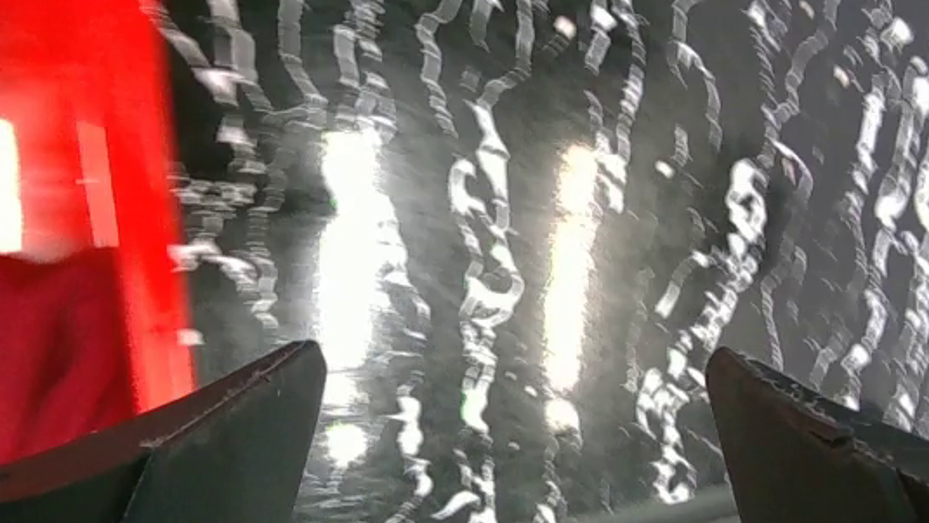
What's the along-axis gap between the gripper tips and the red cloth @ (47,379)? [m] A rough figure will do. 0.04 m.
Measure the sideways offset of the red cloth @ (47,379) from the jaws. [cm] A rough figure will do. Left by 17 cm.
